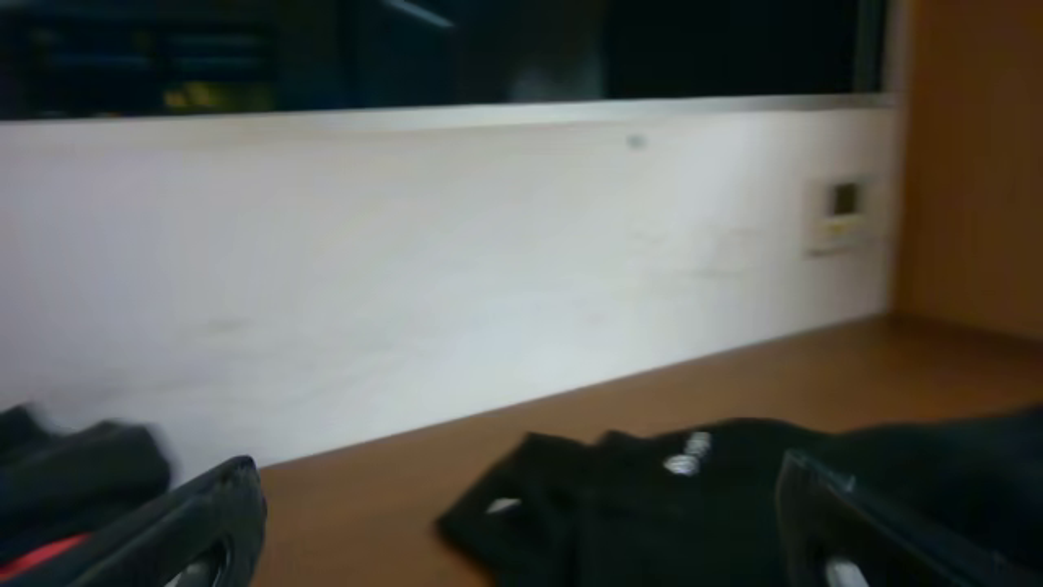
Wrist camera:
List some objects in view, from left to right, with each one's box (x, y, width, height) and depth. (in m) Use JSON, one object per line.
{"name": "black cloth", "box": [438, 419, 387, 166], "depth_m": 0.465}
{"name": "white wall thermostat", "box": [807, 179, 60, 75], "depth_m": 0.889}

